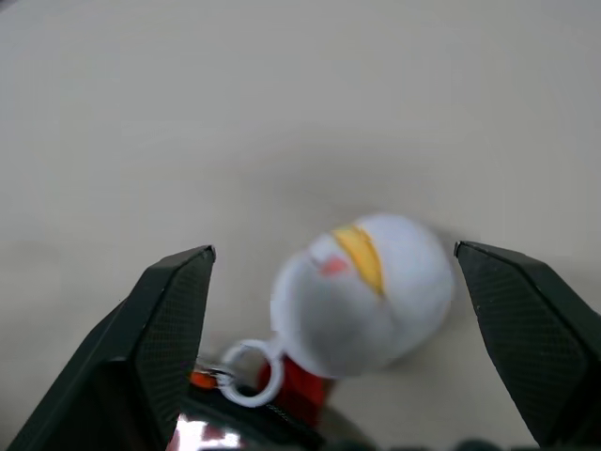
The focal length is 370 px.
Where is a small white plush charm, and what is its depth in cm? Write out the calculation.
Location: (362, 292)
Edges: (279, 337), (445, 254)
Size in the image = √((445 − 279)² + (337 − 254)²) = 186 px
Actual size ≈ 6.0 cm
Distance from the camera = focal length × actual size ÷ size in the image = 370 × 6.0 ÷ 186 = 11.9 cm
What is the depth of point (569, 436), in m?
0.063
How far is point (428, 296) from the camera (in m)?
0.114
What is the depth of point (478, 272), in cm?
9.3
